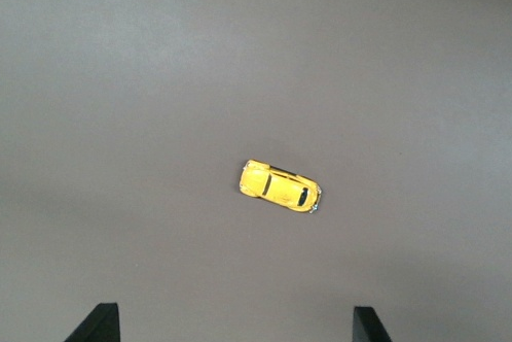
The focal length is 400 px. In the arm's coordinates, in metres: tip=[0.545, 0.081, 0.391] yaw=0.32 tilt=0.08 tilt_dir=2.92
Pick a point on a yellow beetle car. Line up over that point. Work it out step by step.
Yellow beetle car: at (291, 191)
Where the gripper would land: (272, 194)
Offset right in the image ~ 0.024 m
Offset up in the image ~ 0.004 m
Image right, in the arm's axes = (cos(yaw), sin(yaw)) = (cos(0.32), sin(0.32)) = (0.949, 0.315)
Image up, in the arm's axes = (-sin(yaw), cos(yaw)) = (-0.315, 0.949)
Move = offset right * image right + offset up * image up = 0.024 * (0.949, 0.315) + 0.004 * (-0.315, 0.949) = (0.022, 0.011) m
Target = tip + move = (0.545, 0.081) + (0.022, 0.011) = (0.567, 0.092) m
Length of the move = sqrt(0.022**2 + 0.011**2) = 0.025 m
Lined up to begin with (within 0.02 m)? 0.025 >= 0.02, so no
